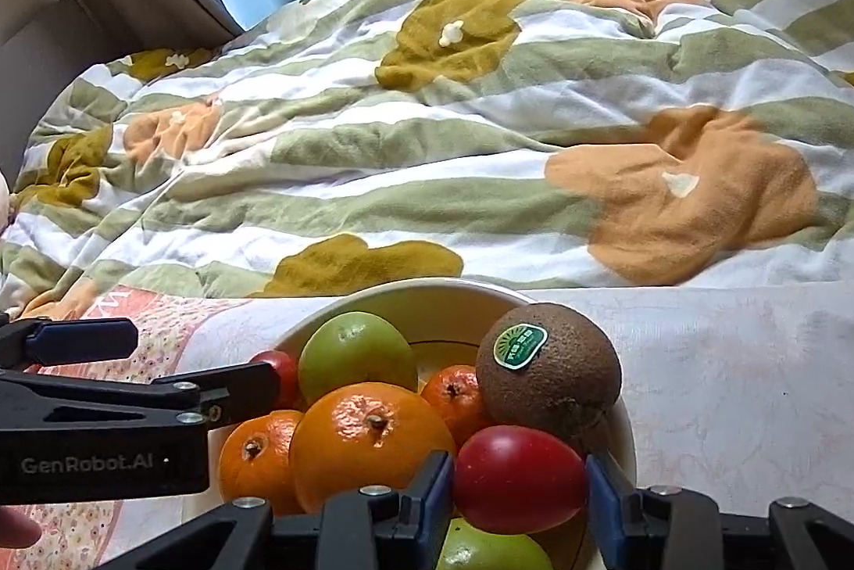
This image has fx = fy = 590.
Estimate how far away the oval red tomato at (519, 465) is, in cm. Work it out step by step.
Real size ≈ 2.6 cm
Opposite edges: (519, 426), (519, 533)
Size in pixels = 533 - 426 = 107 px
Distance from the camera = focal length × real size / size in pixels = 590 × 2.6 / 107 = 14.3 cm
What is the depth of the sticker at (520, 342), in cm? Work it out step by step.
Real size ≈ 1.9 cm
Opposite edges: (499, 364), (537, 326)
Size in pixels = √((537 - 499)² + (364 - 326)²) = 54 px
Distance from the camera = focal length × real size / size in pixels = 590 × 1.9 / 54 = 20.8 cm
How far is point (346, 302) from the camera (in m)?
0.283
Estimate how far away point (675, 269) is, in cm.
52.4
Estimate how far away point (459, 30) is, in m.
0.813
